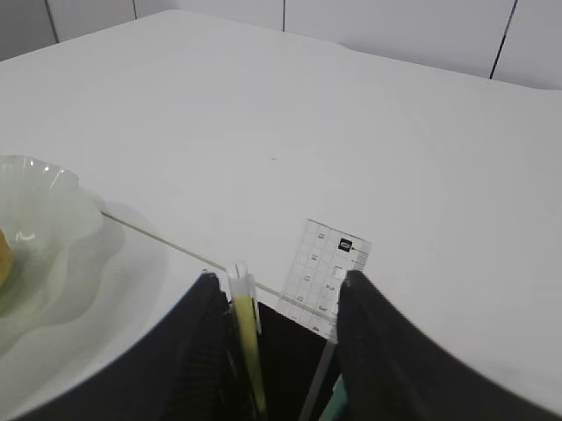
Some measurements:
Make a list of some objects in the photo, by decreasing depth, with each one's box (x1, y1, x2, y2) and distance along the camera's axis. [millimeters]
white bowl: [0, 156, 103, 320]; 363 mm
yellow fruit: [0, 231, 13, 286]; 319 mm
yellow and white pen: [227, 262, 266, 419]; 185 mm

